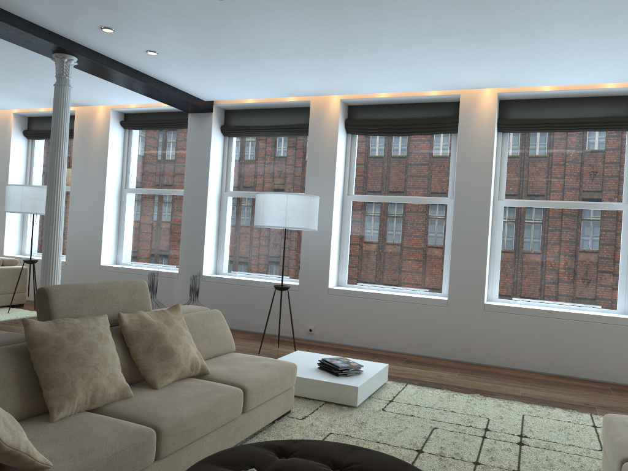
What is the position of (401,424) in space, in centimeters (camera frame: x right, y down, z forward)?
(61, 132, 378)

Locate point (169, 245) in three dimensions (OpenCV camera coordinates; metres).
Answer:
(-2.13, 0.15, 8.01)

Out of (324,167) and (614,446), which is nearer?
(614,446)

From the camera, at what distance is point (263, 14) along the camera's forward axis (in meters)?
4.25

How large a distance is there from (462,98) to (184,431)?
192 inches

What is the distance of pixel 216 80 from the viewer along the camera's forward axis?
6173 mm

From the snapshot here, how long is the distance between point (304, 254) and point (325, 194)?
81 cm

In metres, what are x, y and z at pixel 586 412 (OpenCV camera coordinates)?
(2.22, 1.44, 4.43)

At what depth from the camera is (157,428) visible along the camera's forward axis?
2.50 meters

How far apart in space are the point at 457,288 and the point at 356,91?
253 centimetres

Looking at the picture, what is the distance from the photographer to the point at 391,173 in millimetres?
6806

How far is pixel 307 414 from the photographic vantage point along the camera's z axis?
3.87 meters

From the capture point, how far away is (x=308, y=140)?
6840mm

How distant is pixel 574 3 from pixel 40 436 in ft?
13.4

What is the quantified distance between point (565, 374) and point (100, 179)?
264 inches

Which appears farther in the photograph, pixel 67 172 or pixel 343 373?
pixel 67 172

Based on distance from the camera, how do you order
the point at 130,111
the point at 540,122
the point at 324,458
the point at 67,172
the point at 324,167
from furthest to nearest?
the point at 67,172
the point at 130,111
the point at 324,167
the point at 540,122
the point at 324,458

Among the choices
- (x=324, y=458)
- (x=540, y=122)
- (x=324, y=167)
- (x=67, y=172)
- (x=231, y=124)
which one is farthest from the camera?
(x=67, y=172)

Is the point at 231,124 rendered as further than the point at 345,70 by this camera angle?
Yes

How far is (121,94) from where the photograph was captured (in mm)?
7119

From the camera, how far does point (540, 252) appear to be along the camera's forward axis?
6.09m

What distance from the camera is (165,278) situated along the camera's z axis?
762 centimetres

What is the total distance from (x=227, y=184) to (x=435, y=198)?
2.93 metres
